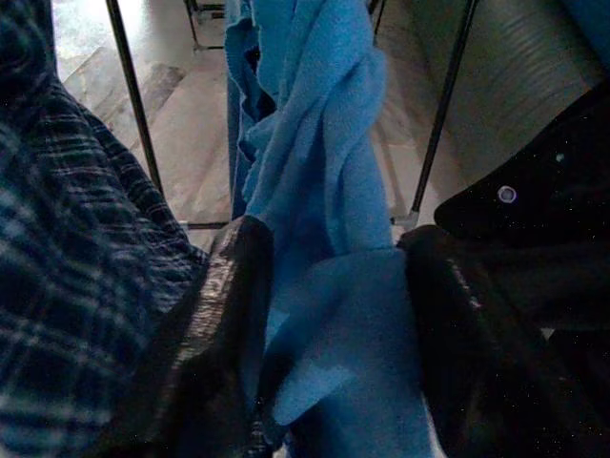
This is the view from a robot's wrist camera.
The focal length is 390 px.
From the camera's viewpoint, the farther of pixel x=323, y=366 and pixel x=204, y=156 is pixel x=204, y=156.
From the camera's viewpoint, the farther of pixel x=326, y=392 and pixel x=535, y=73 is pixel x=535, y=73.
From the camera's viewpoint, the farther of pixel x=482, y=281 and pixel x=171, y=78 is pixel x=171, y=78.
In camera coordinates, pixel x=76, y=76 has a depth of 1.059 m.
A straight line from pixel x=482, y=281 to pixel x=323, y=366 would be 0.036 m long.
